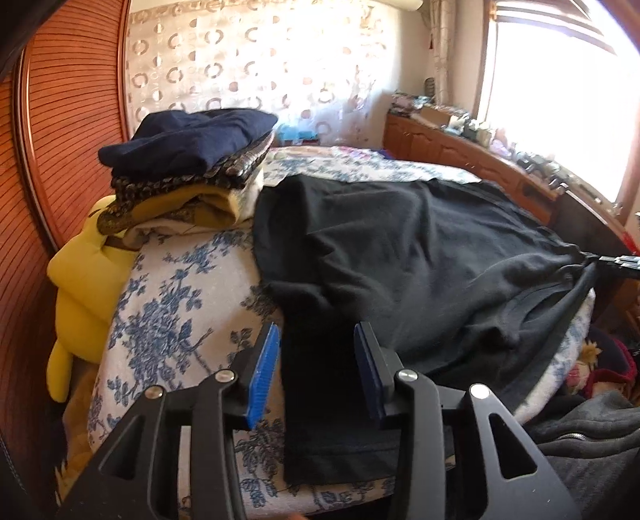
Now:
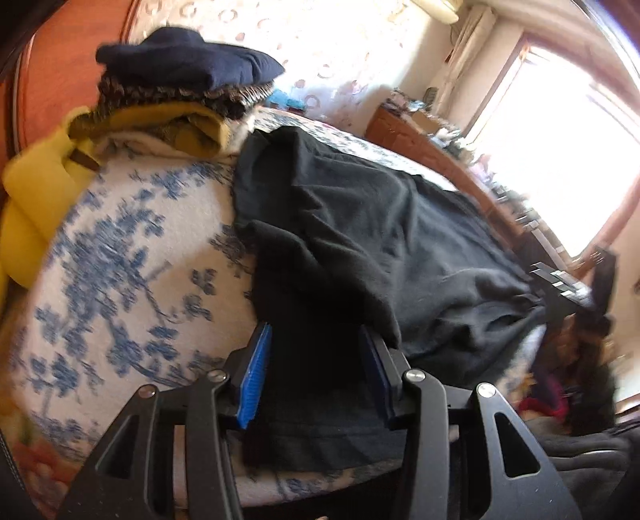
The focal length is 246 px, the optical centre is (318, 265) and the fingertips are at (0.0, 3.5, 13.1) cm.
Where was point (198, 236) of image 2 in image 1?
[231, 301]
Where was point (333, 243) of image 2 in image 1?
[343, 285]
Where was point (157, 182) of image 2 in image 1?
[188, 259]
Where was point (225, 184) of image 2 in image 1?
[247, 248]
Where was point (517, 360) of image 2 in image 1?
[568, 340]
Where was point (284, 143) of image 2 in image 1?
[292, 193]
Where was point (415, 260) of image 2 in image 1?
[437, 272]
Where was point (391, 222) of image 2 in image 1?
[407, 240]
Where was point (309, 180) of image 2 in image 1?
[320, 224]
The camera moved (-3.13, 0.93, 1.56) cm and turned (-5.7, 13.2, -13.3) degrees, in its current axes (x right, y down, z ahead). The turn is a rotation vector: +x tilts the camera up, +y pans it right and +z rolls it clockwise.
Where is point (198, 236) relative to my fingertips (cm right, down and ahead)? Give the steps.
In image 1: (231, 301)
Lens distortion: too large to triangulate
Depth ≈ 14.7 cm
Right of the camera ≈ -7.9 cm
Down from the camera ≈ -1.9 cm
From the fingertips = (right, down, depth) − fingertips = (-7.9, -1.9, 14.7) − (0.0, 3.5, 13.1) = (-7.9, -5.4, 1.6) cm
Is that point where the fingertips would close? no
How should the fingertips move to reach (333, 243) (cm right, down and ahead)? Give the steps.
In image 1: (343, 285)
Lens distortion: small
Corrected for the turn = (343, 285) rotated by (5.7, -13.2, 13.3) degrees = (284, 259)
Disparity in x = 284 − 333 = -49 px
Pixels from centre = 284 − 318 = -34 px
Depth = (focal length × move right − pixels from centre × move ahead) ÷ disparity = (246 × (-3.13) − (-34) × 1.56) ÷ (-49) = (-769.98 − (-53.04)) ÷ (-49) = -716.94 ÷ (-49) = 14.6 cm
Right of the camera = (x − centre x) × depth ÷ focal length = (333 − 318) × 14.6 ÷ 246 = 0.9 cm
Down from the camera = (y − centre y) × depth ÷ focal length = (243 − 265) × 14.6 ÷ 246 = -1.3 cm
From the fingertips = (right, down, depth) − fingertips = (0.9, -1.3, 14.6) − (0.0, 3.5, 13.1) = (0.9, -4.8, 1.5) cm
Is that point where the fingertips would close? no
